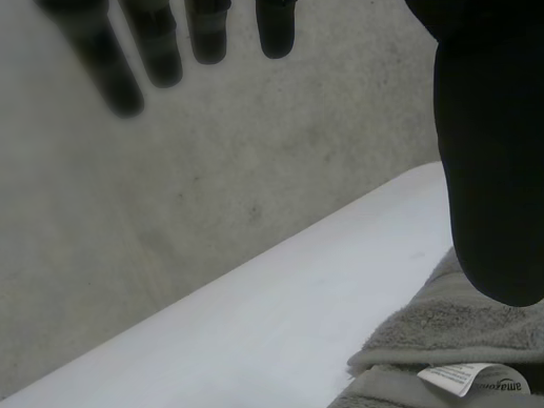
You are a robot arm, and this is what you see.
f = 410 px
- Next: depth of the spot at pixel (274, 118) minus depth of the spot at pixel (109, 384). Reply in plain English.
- Along the depth axis, the spot at pixel (274, 118) lies beyond the spot at pixel (109, 384) by 11.7 inches.
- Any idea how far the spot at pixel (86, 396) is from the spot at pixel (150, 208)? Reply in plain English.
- Measured point to point, the spot at pixel (86, 396) and the spot at pixel (150, 208) are 11.1 inches apart.
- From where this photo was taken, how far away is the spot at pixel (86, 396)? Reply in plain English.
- In this image, the depth of the spot at pixel (86, 396) is roughly 18.6 inches.
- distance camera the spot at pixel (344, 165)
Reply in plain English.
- The distance from the camera to the spot at pixel (344, 165) is 33.9 inches.
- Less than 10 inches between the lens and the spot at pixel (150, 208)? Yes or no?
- no
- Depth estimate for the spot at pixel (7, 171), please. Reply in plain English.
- The depth of the spot at pixel (7, 171) is 22.2 inches.
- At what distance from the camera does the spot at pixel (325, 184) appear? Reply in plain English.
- Seen from the camera, the spot at pixel (325, 184) lies at a depth of 32.8 inches.
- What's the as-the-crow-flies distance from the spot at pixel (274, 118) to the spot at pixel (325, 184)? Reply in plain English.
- The 3D distance between the spot at pixel (274, 118) and the spot at pixel (325, 184) comes to 6.6 inches.
